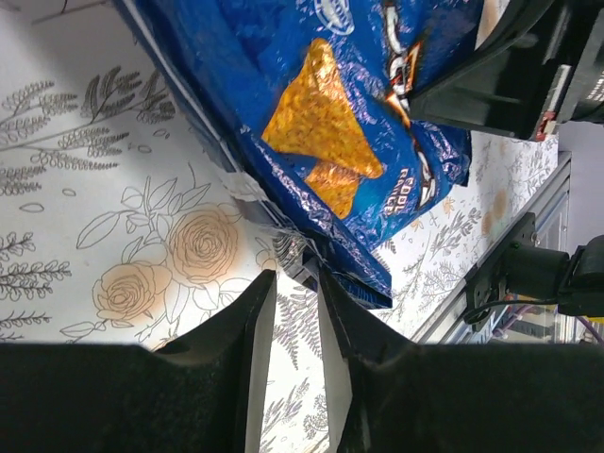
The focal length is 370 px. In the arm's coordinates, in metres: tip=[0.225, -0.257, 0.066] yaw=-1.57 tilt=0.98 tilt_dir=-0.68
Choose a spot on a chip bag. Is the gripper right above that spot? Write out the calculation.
Chip bag: at (290, 89)
Going straight down, the gripper lands at: (220, 253)
Gap right in the picture ≈ 0.020 m
Gap up in the picture ≈ 0.080 m
Picture right, in the arm's axes = (cos(yaw), sin(yaw)) = (cos(-1.57), sin(-1.57)) = (0.001, -1.000)
Picture up, in the arm's axes = (-sin(yaw), cos(yaw)) = (1.000, 0.001)
Move = gap right · picture right + gap up · picture up = 0.020 · (0.001, -1.000) + 0.080 · (1.000, 0.001) = (0.080, -0.020) m
Target = tip + move = (0.225, -0.257) + (0.080, -0.020) = (0.305, -0.277) m
Length of the move = √(0.080² + (-0.020)²) = 0.082 m
Lined up (within 0.02 m)? 0.082 ≥ 0.02, so no
